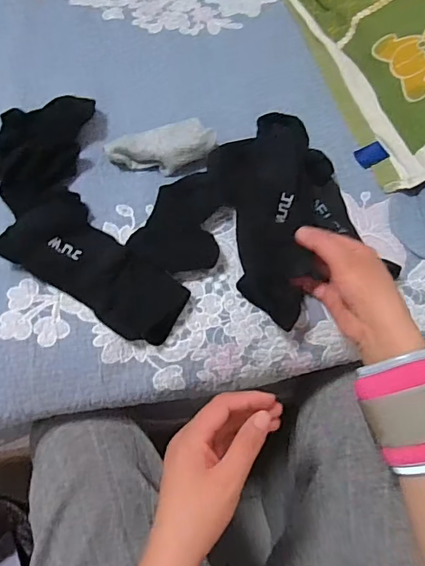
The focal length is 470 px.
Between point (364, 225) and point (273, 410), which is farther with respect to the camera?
point (364, 225)

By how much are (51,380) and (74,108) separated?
0.32 meters

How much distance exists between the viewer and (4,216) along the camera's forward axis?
0.49m

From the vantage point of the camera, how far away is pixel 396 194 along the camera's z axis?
537 millimetres

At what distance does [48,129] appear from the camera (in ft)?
1.72

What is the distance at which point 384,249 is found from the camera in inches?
20.25

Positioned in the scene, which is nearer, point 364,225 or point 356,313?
point 356,313

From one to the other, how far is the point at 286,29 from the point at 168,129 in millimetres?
282

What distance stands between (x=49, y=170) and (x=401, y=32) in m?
0.46

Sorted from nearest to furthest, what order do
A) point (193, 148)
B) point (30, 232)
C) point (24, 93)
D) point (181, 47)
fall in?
point (30, 232) < point (193, 148) < point (24, 93) < point (181, 47)

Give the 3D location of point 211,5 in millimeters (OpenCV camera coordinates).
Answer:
(-1, -427, 687)

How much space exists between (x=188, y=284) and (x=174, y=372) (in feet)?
0.28

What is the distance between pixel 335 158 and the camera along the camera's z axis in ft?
1.86

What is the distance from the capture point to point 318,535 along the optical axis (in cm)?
50.7

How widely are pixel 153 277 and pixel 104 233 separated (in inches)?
2.91

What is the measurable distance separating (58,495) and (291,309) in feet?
0.94

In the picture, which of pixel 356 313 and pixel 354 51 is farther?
pixel 354 51

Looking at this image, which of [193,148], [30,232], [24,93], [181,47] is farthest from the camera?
[181,47]

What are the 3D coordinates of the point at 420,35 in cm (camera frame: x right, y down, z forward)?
(25.1, -29.9, 55.1)

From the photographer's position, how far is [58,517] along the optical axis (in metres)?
0.45

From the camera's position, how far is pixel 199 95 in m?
0.61

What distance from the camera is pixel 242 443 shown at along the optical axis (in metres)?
0.36

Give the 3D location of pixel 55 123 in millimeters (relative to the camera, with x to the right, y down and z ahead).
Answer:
(-186, -188, 532)
